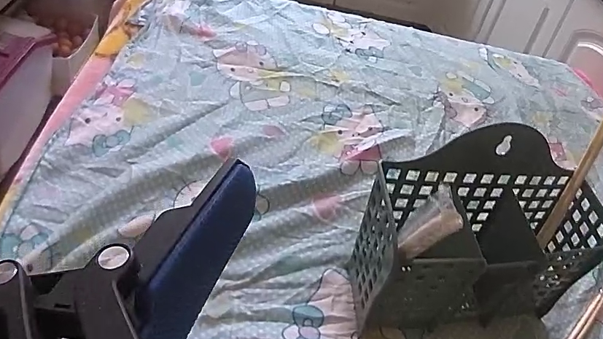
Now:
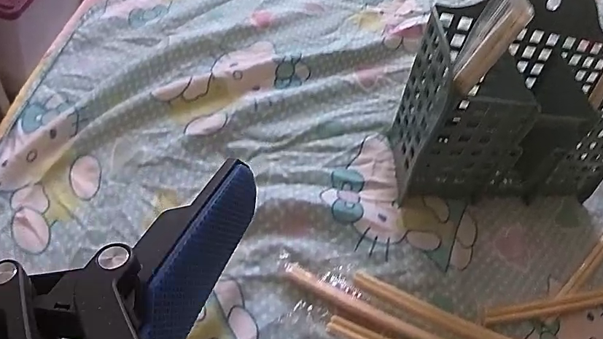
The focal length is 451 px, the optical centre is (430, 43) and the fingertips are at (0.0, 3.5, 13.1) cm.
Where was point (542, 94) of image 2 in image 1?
[490, 238]
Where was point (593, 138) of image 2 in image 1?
[544, 273]
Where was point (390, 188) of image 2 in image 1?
[349, 321]
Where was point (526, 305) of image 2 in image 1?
out of view
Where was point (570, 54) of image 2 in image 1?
[522, 189]
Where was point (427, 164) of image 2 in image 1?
[382, 305]
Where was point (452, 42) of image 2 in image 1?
[396, 206]
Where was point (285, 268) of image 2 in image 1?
out of view
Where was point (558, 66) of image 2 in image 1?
[510, 202]
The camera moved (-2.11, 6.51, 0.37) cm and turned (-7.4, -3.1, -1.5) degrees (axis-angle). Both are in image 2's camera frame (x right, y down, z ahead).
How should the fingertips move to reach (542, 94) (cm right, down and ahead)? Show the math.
Same point in image 1: (490, 238)
Lens distortion: too large to triangulate
Depth ≈ 34.3 cm
Right of the camera ≈ 8.8 cm
Down from the camera ≈ 4.0 cm
From the fingertips = (right, down, depth) − fingertips = (8.8, 4.0, 34.3) − (0.0, 3.5, 13.1) = (8.8, 0.5, 21.2) cm
If I closed now, would that point be between the fingertips? no
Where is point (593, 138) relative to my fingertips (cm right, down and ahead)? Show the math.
Same point in image 1: (544, 273)
Lens distortion: too large to triangulate
Depth ≈ 31.1 cm
Right of the camera ≈ 12.0 cm
Down from the camera ≈ 7.0 cm
From the fingertips = (right, down, depth) − fingertips = (12.0, 7.0, 31.1) − (0.0, 3.5, 13.1) = (12.0, 3.5, 18.0) cm
If I closed now, would that point be between the fingertips? no
